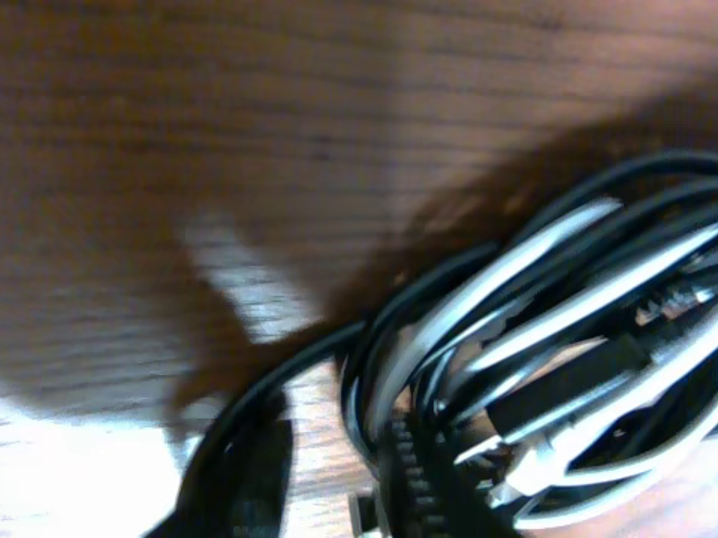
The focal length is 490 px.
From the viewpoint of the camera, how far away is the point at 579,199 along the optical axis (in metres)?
0.086

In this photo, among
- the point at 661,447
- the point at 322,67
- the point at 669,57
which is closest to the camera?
the point at 322,67

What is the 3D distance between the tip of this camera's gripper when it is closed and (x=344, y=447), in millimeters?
12

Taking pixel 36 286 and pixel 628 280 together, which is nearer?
pixel 36 286

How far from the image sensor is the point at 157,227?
64 millimetres

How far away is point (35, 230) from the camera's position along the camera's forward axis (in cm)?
5.9

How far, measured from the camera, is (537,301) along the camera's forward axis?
0.294 ft

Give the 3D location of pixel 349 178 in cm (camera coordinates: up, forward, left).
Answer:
(1.3, 7.2, 0.2)

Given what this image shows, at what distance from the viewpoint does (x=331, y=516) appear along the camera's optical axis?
0.388ft

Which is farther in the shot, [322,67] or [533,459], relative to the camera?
[533,459]

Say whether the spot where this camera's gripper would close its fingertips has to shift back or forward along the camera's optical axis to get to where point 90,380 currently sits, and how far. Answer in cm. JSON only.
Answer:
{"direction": "back", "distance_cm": 2.2}

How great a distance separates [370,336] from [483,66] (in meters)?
0.046

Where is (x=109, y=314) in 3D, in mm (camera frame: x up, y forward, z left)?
(-7, 68, 36)

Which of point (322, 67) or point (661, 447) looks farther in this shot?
point (661, 447)

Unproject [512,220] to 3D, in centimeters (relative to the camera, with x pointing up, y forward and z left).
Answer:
(0.9, 8.9, -2.7)

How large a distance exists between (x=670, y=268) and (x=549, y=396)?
3.0cm

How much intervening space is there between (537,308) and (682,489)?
181 millimetres

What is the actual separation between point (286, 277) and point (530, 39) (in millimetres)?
50

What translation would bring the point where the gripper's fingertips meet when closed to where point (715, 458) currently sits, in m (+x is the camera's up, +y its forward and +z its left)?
(-0.043, 0.109, -0.151)

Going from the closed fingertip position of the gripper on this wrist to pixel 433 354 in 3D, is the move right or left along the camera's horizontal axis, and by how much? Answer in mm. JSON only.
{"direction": "right", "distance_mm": 19}

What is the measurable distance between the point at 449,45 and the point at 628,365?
0.202 feet

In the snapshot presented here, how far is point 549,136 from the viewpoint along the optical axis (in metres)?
0.082

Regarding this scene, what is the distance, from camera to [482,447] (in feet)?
0.312

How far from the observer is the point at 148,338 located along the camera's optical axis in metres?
0.073

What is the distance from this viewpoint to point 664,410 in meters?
0.113

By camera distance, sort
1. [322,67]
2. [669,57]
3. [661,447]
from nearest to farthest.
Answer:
1. [322,67]
2. [669,57]
3. [661,447]

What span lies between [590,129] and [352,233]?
0.147 ft
